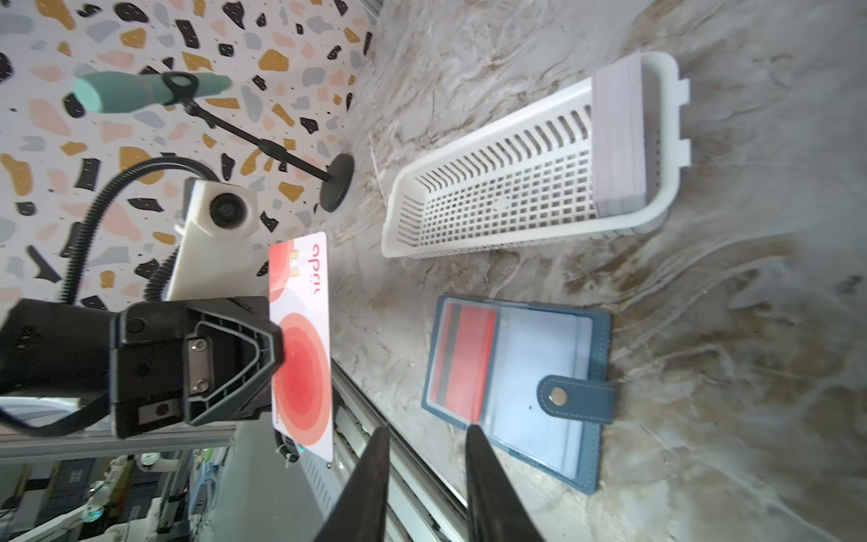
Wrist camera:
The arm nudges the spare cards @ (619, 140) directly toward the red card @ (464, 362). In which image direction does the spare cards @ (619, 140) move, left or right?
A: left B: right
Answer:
A: left
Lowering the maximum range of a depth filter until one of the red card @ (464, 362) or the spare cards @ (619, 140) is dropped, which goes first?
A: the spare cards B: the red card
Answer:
B: the red card
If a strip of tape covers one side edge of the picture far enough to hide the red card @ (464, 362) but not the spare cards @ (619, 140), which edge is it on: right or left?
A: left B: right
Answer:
A: left
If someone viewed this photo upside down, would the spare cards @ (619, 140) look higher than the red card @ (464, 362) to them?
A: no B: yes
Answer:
A: no
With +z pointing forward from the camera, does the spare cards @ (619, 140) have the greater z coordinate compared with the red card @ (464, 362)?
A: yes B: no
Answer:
B: no
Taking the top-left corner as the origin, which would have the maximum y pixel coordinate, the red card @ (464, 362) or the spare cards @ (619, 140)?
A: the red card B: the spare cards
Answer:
A: the red card
